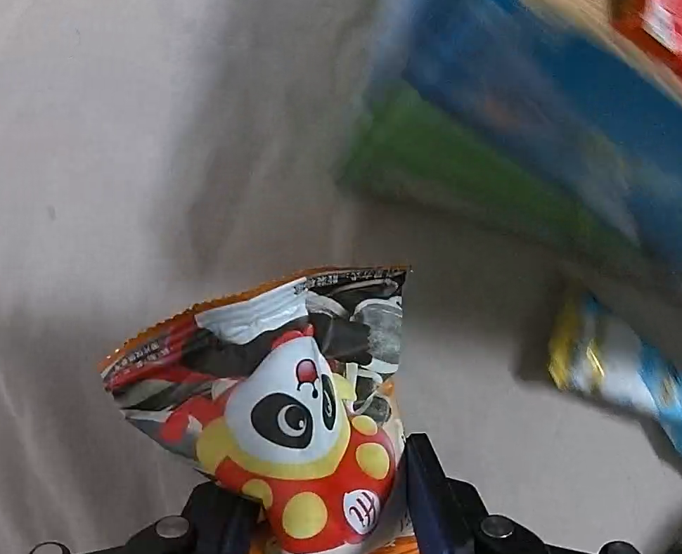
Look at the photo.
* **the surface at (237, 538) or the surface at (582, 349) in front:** the surface at (237, 538)
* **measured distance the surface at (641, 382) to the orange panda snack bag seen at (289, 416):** 147mm
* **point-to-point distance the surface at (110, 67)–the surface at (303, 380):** 117mm
